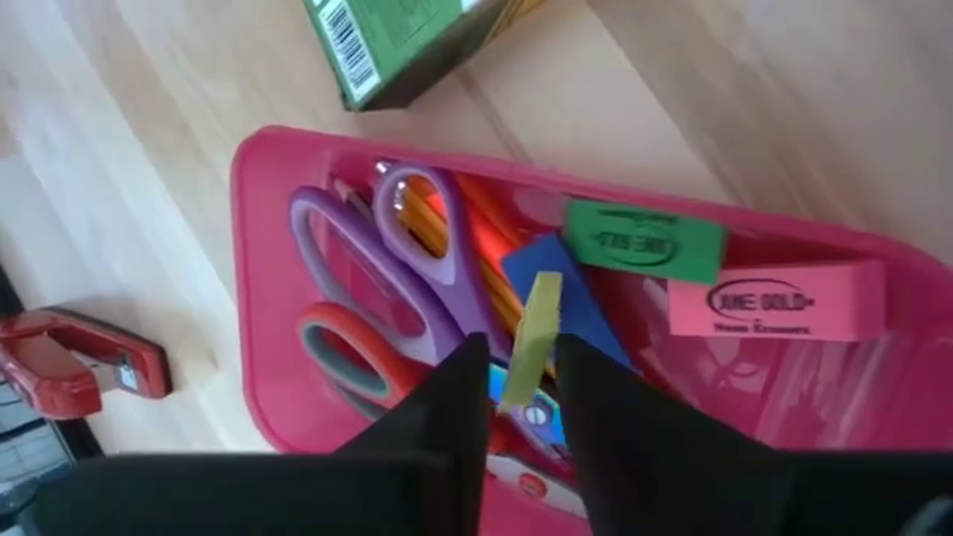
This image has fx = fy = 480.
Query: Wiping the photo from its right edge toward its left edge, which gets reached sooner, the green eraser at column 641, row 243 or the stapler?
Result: the green eraser
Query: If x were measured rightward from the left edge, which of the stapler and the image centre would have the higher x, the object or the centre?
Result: the centre
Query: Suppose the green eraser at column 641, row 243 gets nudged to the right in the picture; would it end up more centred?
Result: no
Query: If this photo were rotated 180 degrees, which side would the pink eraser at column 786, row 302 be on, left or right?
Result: left
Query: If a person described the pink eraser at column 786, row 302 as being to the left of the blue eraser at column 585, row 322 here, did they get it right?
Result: no
